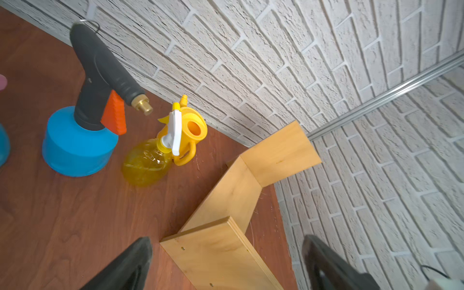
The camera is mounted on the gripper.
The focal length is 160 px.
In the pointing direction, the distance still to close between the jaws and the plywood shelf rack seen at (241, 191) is 34.9 cm.
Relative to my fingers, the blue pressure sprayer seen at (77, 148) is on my left.
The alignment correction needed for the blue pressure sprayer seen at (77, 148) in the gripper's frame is 23.0 cm to the left and 2.2 cm down.
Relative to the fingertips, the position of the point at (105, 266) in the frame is lower.
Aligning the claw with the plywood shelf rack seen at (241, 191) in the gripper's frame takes 4.1 cm to the right and 26.2 cm down.
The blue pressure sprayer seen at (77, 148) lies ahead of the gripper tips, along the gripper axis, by 16.1 cm.
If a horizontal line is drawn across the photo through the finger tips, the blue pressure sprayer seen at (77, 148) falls above it.
